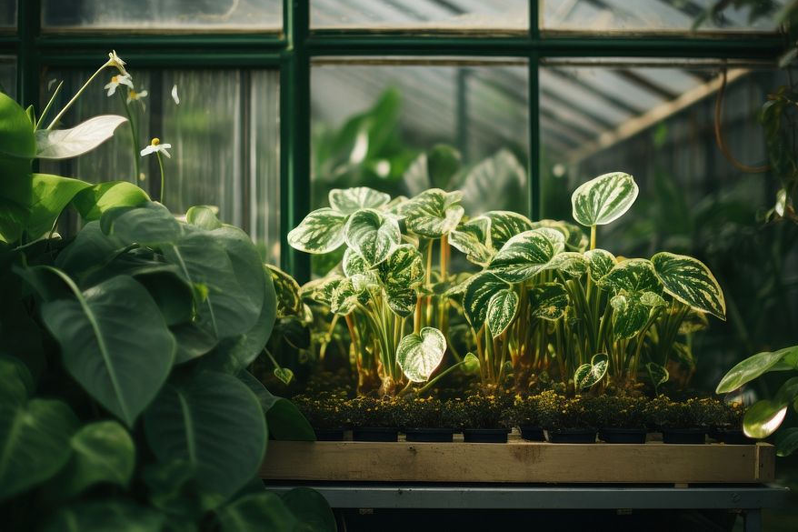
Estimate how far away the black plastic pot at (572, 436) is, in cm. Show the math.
Edge pixels: (547, 436), (596, 436)
Actual size ≈ 14.3 cm
Apparent size = 596 - 547 = 49 px
Focal length ≈ 720 px
Distance from the camera = focal length * actual size / apparent size = 720 * 14.3 / 49 = 210.1 cm
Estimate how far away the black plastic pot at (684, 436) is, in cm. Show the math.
Edge pixels: (662, 436), (706, 436)
Actual size ≈ 13.1 cm
Apparent size = 706 - 662 = 44 px
Distance from the camera = focal length * actual size / apparent size = 720 * 13.1 / 44 = 214.4 cm
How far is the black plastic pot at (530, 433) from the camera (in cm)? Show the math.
Edge pixels: (519, 433), (545, 434)
Actual size ≈ 7.9 cm
Apparent size = sqrt((545 - 519)^2 + (434 - 433)^2) = 26 px
Distance from the camera = focal length * actual size / apparent size = 720 * 7.9 / 26 = 218.8 cm
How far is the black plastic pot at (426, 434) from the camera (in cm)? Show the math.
Edge pixels: (405, 435), (453, 435)
Actual size ≈ 14.3 cm
Apparent size = 453 - 405 = 48 px
Distance from the camera = focal length * actual size / apparent size = 720 * 14.3 / 48 = 214.5 cm
